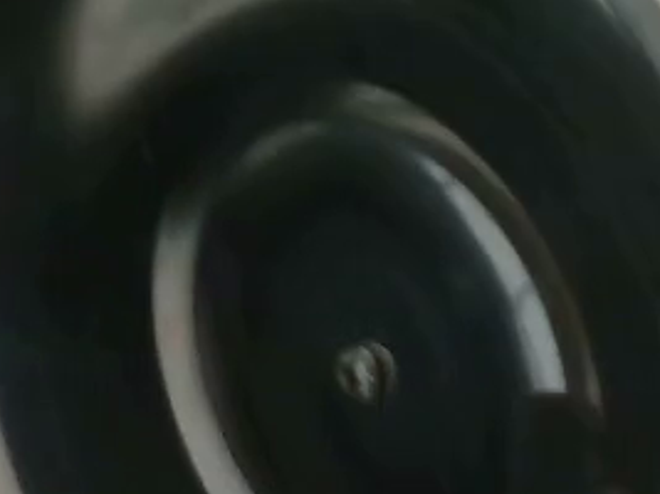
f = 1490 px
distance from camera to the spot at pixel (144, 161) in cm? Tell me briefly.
The spot at pixel (144, 161) sits 24.4 centimeters from the camera.

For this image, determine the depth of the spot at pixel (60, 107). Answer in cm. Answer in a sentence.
The camera depth at the spot at pixel (60, 107) is 24.2 centimeters.

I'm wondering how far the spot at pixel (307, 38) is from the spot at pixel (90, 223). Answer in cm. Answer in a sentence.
The distance separating the spot at pixel (90, 223) and the spot at pixel (307, 38) is roughly 6.2 centimeters.

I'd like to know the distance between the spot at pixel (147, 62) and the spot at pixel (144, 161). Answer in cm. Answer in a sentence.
The distance of the spot at pixel (147, 62) from the spot at pixel (144, 161) is about 2.0 centimeters.

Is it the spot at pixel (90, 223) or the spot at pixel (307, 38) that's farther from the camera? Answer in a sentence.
From the camera's viewpoint, the farther of the spot at pixel (90, 223) and the spot at pixel (307, 38) is the spot at pixel (90, 223).

